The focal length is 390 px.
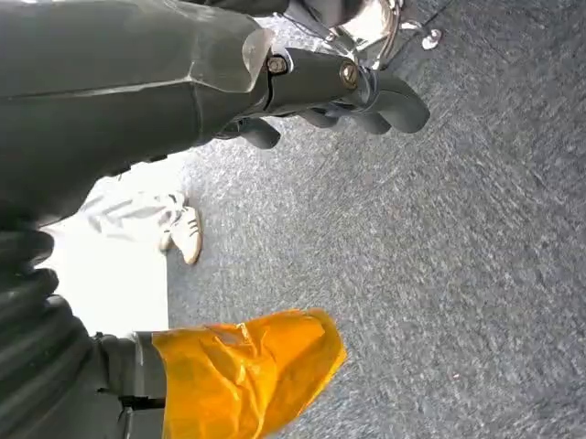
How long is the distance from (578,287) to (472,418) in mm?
257

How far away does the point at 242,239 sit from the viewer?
1280 millimetres

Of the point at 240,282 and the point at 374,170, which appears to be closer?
the point at 374,170

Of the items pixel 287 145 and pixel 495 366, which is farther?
pixel 287 145

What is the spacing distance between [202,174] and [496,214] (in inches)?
49.71

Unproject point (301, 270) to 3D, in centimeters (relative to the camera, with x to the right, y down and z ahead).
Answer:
(2.5, 13.0, 100.8)

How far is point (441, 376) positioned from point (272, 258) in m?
0.590

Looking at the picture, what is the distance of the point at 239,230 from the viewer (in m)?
1.308

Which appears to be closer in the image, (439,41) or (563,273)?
(563,273)

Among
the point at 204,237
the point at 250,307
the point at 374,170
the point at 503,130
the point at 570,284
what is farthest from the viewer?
the point at 204,237

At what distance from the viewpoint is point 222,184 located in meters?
1.494

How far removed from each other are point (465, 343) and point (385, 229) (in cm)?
28.7

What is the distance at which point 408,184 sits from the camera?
81.1cm

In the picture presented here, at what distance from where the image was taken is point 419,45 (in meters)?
0.893

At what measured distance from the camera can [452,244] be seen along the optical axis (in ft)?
2.274

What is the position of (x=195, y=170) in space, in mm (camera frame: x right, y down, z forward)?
(-418, -213, 1746)

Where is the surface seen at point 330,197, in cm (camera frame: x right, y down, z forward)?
(9.7, -5.7, 99.9)

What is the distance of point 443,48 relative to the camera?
0.835 meters

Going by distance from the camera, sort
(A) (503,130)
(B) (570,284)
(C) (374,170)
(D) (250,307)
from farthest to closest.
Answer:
(D) (250,307) > (C) (374,170) > (A) (503,130) > (B) (570,284)

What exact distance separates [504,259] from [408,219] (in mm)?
217

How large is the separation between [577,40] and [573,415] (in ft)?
1.921

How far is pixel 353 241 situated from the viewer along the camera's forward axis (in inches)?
35.01

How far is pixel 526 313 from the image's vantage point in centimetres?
56.5
